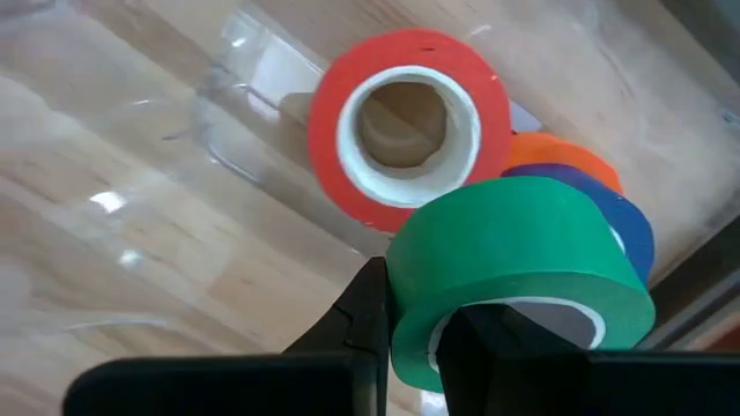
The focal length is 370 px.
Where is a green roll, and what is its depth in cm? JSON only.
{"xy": [507, 243], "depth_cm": 7.2}
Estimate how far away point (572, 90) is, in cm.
15.2
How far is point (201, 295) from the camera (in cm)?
19.3
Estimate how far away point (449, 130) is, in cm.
15.4
